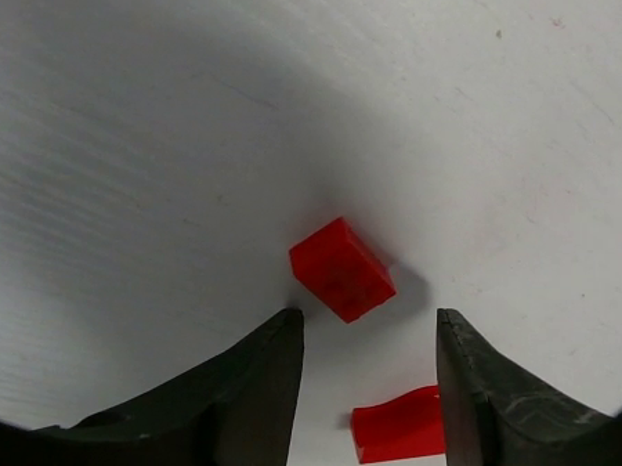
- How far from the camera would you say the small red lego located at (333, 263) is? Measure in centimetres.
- 13 cm
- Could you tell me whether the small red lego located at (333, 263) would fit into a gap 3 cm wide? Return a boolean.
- true
